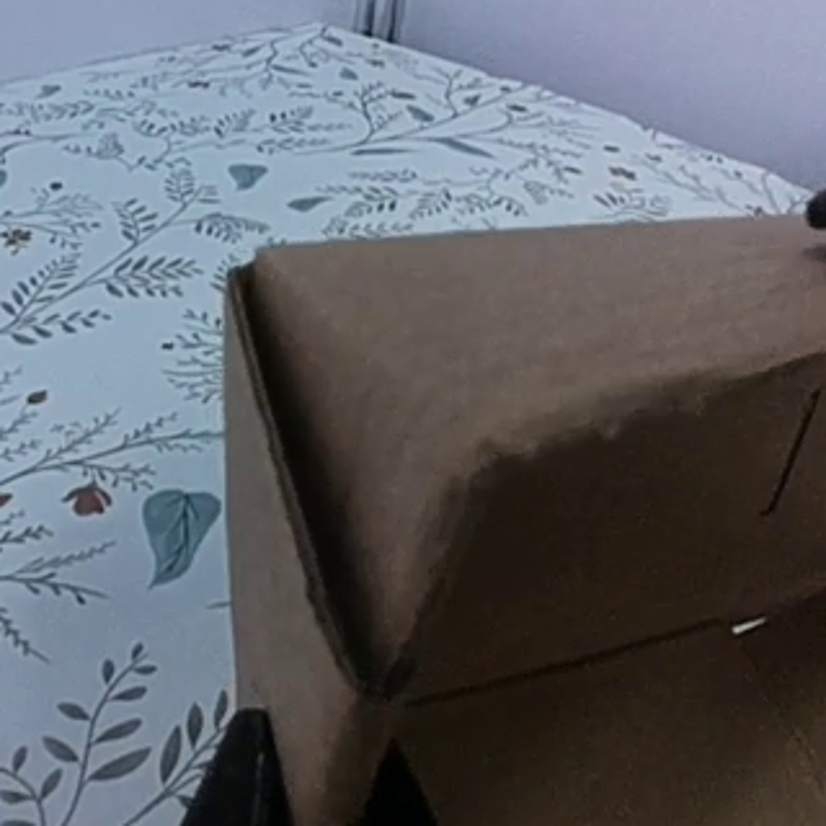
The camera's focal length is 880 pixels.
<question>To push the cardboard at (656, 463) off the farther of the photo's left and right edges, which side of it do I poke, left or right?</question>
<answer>right</answer>
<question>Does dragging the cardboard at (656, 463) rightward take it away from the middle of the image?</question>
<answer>yes</answer>
